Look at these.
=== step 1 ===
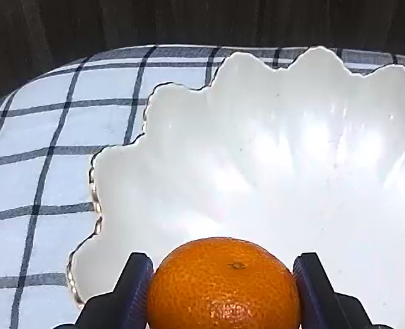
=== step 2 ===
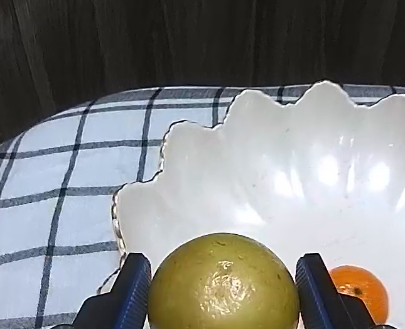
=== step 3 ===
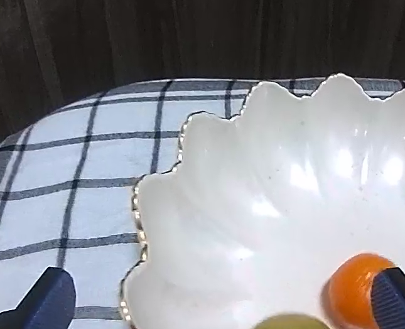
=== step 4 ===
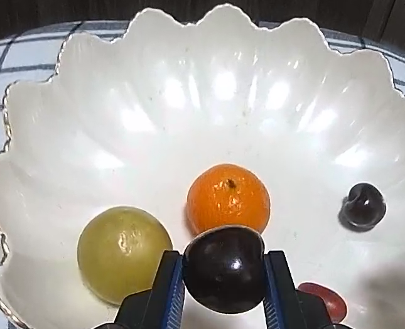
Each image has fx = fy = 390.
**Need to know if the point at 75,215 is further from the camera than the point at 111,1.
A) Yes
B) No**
B

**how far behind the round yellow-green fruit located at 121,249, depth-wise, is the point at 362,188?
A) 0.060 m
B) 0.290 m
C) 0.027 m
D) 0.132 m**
A

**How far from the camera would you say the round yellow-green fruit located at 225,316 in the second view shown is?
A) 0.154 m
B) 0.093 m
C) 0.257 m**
B

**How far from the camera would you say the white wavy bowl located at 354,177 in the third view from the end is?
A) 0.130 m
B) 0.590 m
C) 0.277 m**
C

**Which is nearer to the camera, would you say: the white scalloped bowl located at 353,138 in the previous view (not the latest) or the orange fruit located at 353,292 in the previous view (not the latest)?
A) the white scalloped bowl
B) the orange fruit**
B

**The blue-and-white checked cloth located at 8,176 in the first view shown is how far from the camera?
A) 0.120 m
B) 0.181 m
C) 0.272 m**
C

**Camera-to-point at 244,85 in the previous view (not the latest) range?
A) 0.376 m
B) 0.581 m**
A

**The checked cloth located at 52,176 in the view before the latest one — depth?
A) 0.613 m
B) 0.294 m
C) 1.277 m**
B

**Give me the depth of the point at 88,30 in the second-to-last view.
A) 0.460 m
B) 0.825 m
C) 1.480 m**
A

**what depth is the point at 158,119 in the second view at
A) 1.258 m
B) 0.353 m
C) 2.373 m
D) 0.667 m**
B

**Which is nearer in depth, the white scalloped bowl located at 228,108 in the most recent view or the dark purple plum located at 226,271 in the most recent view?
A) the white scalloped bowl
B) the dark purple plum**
B

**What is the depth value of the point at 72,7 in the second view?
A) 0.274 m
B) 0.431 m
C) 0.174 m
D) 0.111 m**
B

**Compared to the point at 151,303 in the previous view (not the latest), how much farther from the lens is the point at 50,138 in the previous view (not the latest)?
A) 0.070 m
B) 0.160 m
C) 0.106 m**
B

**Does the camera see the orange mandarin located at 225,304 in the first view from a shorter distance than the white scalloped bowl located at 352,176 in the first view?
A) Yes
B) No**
A

